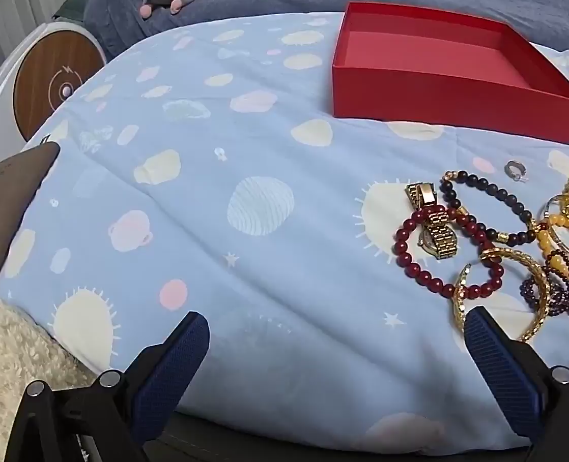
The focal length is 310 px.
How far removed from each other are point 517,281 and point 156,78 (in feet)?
1.49

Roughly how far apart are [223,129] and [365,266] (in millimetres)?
174

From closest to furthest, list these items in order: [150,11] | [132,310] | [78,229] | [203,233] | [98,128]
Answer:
[132,310], [203,233], [78,229], [98,128], [150,11]

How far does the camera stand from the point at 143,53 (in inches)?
18.38

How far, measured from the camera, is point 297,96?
0.28 meters

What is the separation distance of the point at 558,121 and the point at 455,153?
0.12 meters

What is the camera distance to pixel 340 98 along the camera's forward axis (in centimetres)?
23.3

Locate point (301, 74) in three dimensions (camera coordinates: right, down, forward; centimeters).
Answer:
(1.4, -16.7, 30.7)

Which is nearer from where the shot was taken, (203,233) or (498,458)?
(498,458)

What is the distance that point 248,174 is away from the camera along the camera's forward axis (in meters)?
0.22

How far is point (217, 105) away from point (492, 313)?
11.43 inches

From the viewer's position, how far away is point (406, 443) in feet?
0.37

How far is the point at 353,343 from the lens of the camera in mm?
143

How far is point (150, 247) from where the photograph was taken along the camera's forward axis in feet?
0.65

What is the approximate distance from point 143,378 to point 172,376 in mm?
14

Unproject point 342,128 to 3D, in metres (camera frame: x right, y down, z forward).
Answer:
(0.045, -0.082, 0.239)

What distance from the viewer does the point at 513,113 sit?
19.7 cm

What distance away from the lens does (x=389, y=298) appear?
154 millimetres

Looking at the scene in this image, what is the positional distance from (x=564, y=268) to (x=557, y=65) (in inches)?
17.15

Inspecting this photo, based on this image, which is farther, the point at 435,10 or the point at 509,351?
the point at 435,10

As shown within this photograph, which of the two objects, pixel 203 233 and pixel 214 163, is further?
pixel 214 163

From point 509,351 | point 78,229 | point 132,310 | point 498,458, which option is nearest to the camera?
point 509,351

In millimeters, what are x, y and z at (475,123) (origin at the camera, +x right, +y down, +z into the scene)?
(158, -91, 218)
